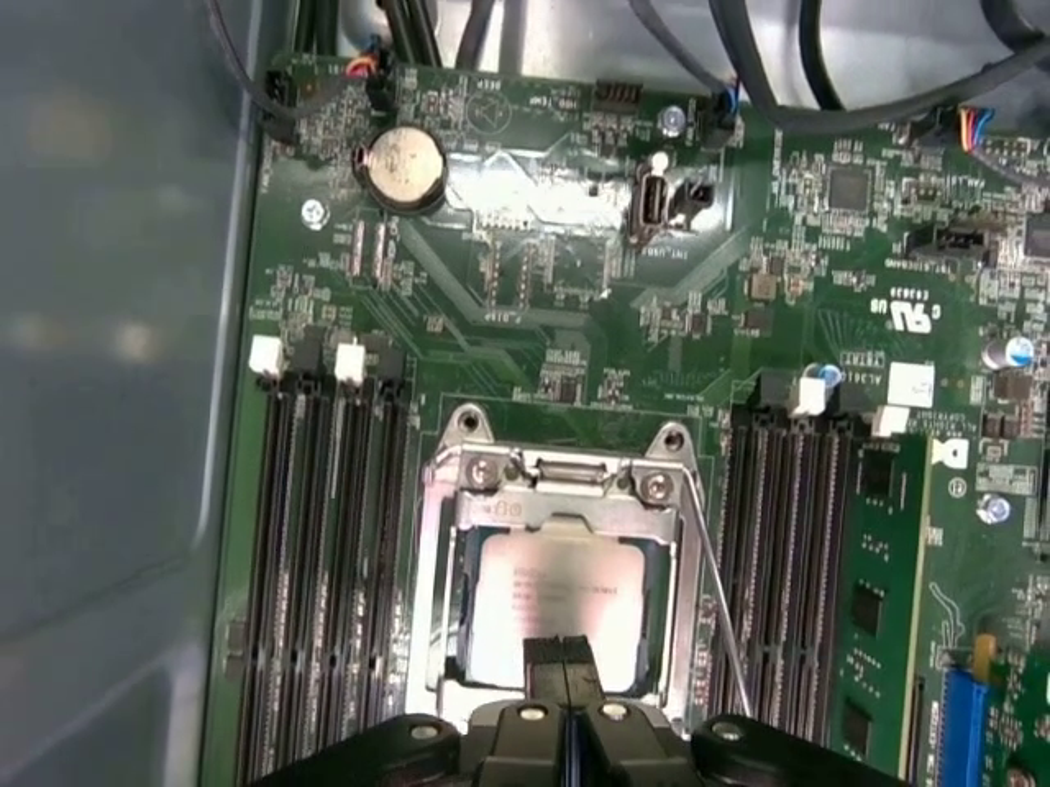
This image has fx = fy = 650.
* **estimated width of the silver coin battery:** 0.024 m
* **line length the cpu at (x=552, y=599) to the motherboard at (x=542, y=328):** 0.071 m
